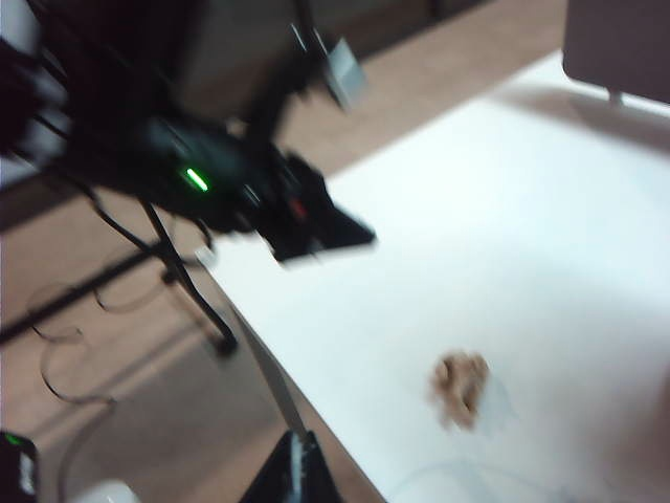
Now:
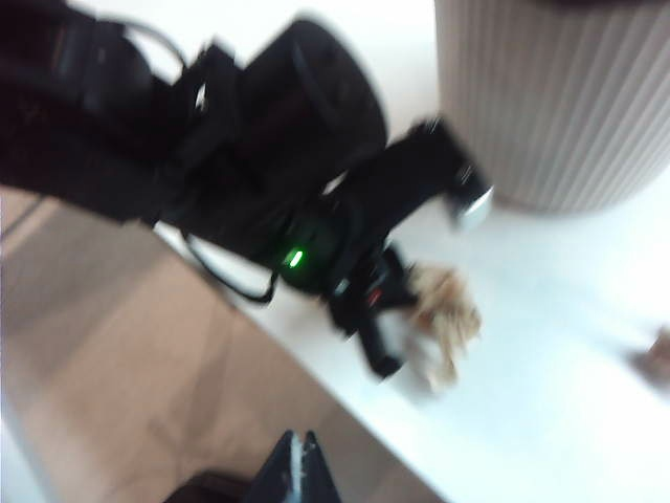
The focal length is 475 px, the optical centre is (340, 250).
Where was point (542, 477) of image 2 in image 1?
out of view
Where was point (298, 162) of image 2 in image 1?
moved
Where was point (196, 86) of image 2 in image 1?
moved
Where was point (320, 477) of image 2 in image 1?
on the gripper
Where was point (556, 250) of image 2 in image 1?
out of view
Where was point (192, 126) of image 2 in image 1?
moved
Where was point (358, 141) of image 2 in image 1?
moved
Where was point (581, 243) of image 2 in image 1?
out of view
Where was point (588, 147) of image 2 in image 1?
out of view
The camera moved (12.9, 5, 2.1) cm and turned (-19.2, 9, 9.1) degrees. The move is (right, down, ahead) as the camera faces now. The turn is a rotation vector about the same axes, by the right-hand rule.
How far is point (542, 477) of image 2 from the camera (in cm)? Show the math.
Same point in image 1: out of view, so can't triangulate
Estimated depth ~ 30.4 cm
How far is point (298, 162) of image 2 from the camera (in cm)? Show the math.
Same point in image 1: it moved, so can't triangulate
Estimated depth ~ 18.8 cm
